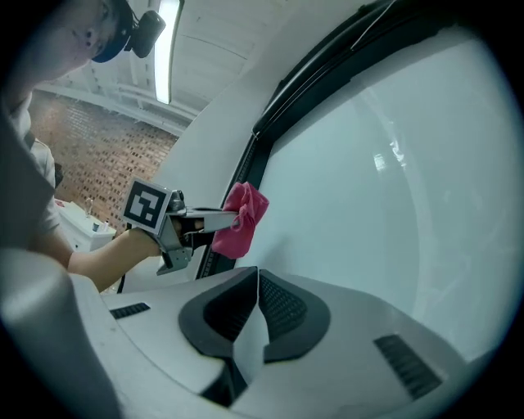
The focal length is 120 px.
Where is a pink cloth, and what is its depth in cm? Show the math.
Pixel: (232, 242)
Endpoints: (224, 254), (254, 187)
Size in pixels = √((254 - 224)² + (254 - 187)²) = 73 px
Actual size ≈ 13.7 cm
Depth = focal length · actual size / size in pixels = 120 · 13.7 / 73 = 22.5 cm
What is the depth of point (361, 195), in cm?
13.6
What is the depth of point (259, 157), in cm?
48.9
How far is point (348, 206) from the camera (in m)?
0.148
